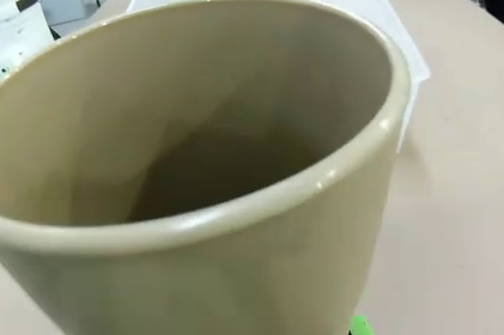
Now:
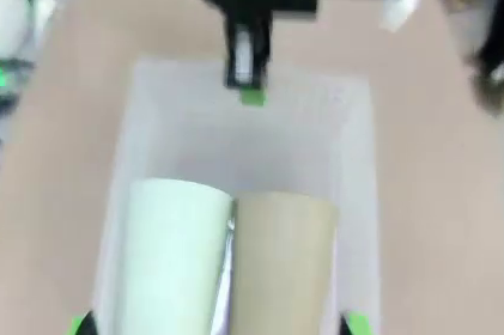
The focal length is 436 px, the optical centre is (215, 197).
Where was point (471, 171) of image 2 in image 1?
[475, 21]
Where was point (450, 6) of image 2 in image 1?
hidden
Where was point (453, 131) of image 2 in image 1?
[448, 5]
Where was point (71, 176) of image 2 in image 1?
hidden
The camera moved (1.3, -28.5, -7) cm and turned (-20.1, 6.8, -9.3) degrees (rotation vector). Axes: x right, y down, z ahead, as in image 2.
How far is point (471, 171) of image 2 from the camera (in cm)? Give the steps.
In image 1: (475, 21)
Lens distortion: too large to triangulate
Depth ≈ 45.9 cm
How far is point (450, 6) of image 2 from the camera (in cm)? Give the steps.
In image 1: hidden, so can't triangulate
Depth ≈ 192.8 cm
